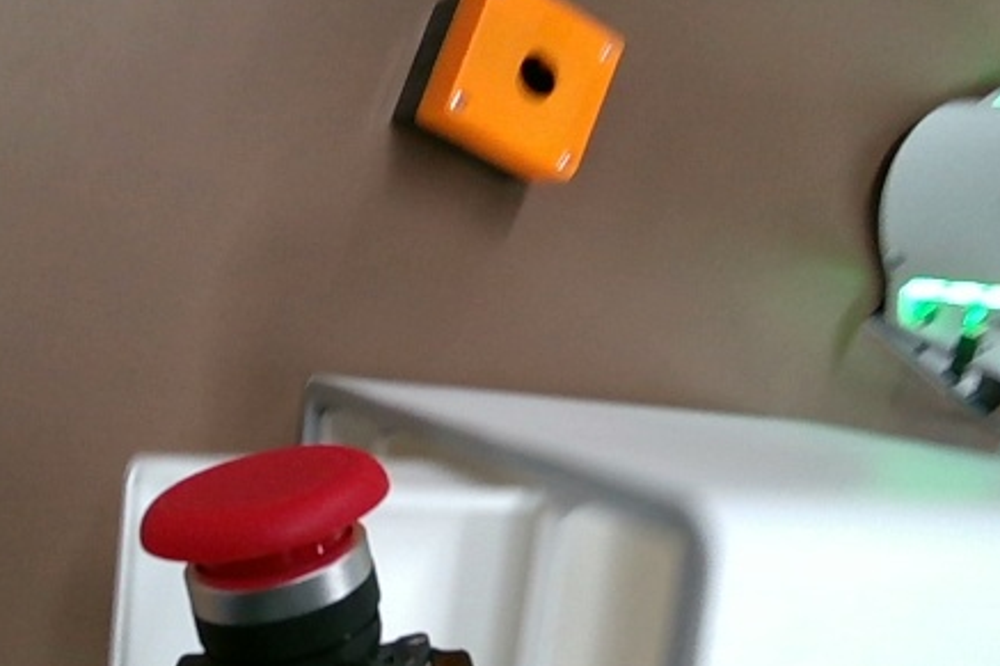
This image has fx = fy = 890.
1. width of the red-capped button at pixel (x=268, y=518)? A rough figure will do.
~4 cm
